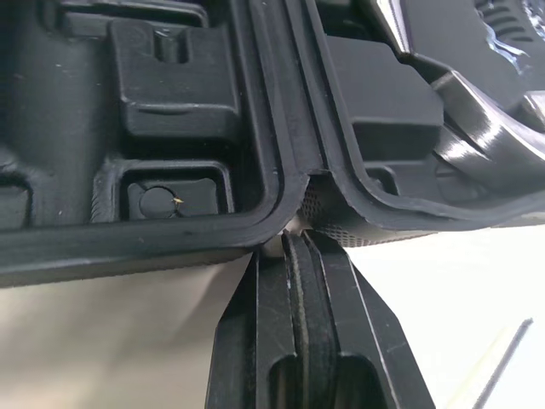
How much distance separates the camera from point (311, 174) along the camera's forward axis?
0.08 metres

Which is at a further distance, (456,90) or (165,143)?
(456,90)

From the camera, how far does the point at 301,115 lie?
0.09 metres

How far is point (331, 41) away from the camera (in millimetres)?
103

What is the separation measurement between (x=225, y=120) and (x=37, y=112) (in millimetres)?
47

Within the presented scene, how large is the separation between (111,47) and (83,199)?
4.2 centimetres

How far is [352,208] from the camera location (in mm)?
79

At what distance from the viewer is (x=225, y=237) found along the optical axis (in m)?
0.07

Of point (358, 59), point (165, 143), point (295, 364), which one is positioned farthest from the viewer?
point (358, 59)

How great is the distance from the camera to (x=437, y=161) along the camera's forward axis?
0.12 meters

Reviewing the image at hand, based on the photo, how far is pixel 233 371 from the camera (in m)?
0.05

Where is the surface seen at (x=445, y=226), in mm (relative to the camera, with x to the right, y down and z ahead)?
(46, 6, 87)

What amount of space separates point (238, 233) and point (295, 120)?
0.114ft

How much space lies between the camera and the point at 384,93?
10.3cm

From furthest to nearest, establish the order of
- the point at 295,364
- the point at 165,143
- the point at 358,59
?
1. the point at 358,59
2. the point at 165,143
3. the point at 295,364

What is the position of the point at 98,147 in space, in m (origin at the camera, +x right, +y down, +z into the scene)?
(-0.044, -0.014, 0.084)

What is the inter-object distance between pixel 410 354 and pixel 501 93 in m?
0.11

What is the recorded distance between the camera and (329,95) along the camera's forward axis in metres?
0.09

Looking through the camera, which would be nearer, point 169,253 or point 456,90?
point 169,253

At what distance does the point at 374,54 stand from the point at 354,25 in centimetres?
1.9

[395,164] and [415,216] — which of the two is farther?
[395,164]

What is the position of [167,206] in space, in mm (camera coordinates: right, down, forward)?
(-27, 1, 85)

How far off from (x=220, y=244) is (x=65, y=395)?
0.06 metres
